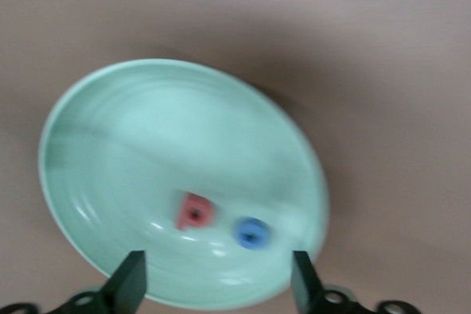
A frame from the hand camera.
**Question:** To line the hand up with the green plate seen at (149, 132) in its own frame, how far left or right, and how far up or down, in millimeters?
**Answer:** Move 52 mm left and 67 mm up.

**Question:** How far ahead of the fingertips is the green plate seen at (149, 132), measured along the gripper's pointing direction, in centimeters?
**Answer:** It's 6 cm.

